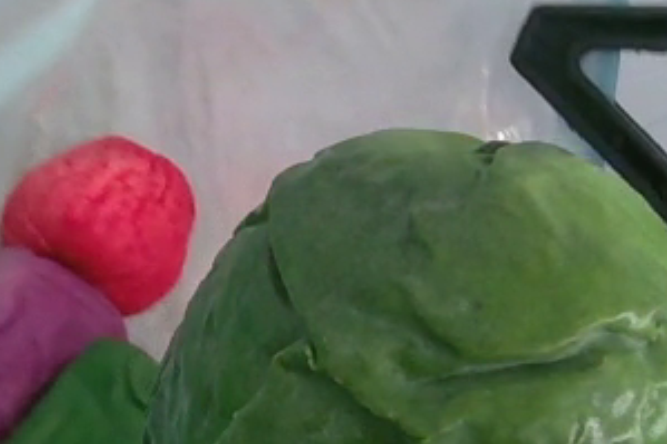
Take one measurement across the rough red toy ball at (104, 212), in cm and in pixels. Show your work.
Actual span ≈ 6.7 cm
Edges: (30, 169), (186, 260)
Span in pixels = √((186 − 30)² + (260 − 169)²) = 181 px
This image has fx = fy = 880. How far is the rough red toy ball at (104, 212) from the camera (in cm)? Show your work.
Depth = focal length × actual span ÷ span in pixels = 880 × 6.7 ÷ 181 = 32.6 cm
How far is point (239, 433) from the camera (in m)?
0.074
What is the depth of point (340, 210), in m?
0.082
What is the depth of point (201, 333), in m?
0.085
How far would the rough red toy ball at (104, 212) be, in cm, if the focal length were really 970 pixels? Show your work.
Depth = focal length × actual span ÷ span in pixels = 970 × 6.7 ÷ 181 = 35.9 cm
